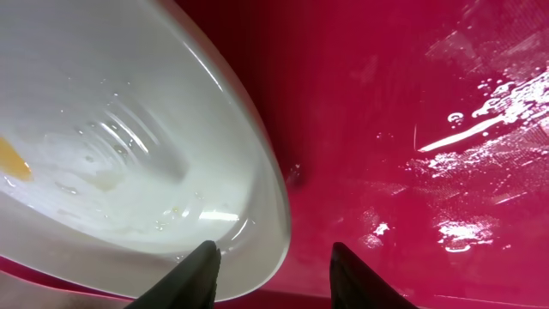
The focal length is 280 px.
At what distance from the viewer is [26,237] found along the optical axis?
159 mm

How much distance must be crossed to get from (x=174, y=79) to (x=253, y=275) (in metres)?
0.09

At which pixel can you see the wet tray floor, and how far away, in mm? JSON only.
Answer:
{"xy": [412, 102], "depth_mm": 78}

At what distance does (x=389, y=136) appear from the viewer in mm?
87

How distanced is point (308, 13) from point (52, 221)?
0.18 m

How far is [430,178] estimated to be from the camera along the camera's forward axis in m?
0.10

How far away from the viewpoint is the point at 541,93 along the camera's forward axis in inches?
2.77

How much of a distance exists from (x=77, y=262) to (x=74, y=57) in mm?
137

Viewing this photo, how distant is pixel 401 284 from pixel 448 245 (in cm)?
4.1

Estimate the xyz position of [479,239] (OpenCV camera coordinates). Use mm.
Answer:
(83, 35, 110)

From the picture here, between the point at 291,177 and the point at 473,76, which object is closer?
the point at 473,76

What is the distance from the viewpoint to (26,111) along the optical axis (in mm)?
103

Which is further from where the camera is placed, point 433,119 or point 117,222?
point 117,222

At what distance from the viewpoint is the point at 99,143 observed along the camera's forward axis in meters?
0.11

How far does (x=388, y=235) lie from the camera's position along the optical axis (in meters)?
0.12

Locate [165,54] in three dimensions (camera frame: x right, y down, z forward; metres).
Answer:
(-0.029, -0.027, 0.075)

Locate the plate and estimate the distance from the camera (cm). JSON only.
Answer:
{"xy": [129, 154], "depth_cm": 10.6}

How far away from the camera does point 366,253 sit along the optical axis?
0.428 ft
